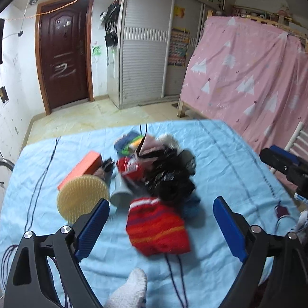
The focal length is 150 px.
Relative to the camera, the red striped cloth at (156, 227) sits at a depth of 14.0 centimetres.
Relative to the camera, the bench at (230, 154) sits at a depth of 29.6 centimetres.
Relative to the camera, the orange box at (81, 166) sits at a depth of 20.9 centimetres.
